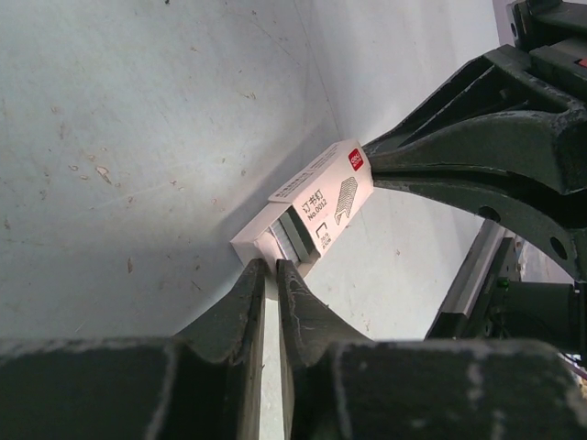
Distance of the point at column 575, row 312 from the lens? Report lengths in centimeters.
Maybe 34.3 cm.
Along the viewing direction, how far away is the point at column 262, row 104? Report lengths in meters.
Estimated at 0.169 m.
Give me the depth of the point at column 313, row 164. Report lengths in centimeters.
Roughly 18.6 cm from the viewpoint.
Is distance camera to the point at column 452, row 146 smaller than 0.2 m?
yes
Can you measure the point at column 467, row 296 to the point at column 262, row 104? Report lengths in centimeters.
My estimate is 28.6 cm.
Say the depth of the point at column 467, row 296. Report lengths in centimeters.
I'd say 36.5 cm.
